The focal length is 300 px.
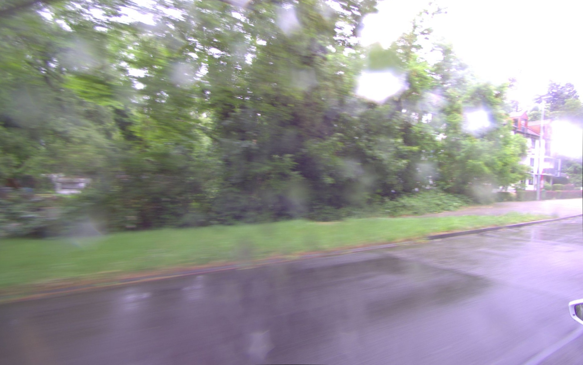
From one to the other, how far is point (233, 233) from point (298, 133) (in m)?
10.4

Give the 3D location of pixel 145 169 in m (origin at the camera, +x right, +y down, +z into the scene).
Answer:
(-6.40, -0.61, 12.87)

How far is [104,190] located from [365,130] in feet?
40.5

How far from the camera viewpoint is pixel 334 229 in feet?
25.3

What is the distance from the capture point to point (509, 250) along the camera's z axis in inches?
266

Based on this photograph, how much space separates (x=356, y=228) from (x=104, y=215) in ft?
34.9

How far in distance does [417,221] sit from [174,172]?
10.6 metres

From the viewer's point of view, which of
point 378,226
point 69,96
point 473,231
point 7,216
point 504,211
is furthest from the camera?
point 69,96

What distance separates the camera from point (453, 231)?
901 centimetres

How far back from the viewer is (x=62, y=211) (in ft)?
34.2

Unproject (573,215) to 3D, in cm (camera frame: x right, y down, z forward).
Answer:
(1328, 141, 1420)

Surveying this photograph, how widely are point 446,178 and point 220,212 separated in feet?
50.0

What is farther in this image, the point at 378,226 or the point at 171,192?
the point at 171,192

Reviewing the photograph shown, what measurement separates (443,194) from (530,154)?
4061 cm

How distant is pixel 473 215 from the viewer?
10.8 m

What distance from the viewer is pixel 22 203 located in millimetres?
11734

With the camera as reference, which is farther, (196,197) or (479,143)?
(479,143)

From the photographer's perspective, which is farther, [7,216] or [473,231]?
[7,216]

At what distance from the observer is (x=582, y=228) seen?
1037 centimetres

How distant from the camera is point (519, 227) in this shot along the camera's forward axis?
38.8 feet

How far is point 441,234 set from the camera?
862 cm

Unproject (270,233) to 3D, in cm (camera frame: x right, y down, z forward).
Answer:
(-52, 107, 676)

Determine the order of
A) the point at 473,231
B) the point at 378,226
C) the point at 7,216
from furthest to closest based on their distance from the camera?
the point at 7,216, the point at 473,231, the point at 378,226
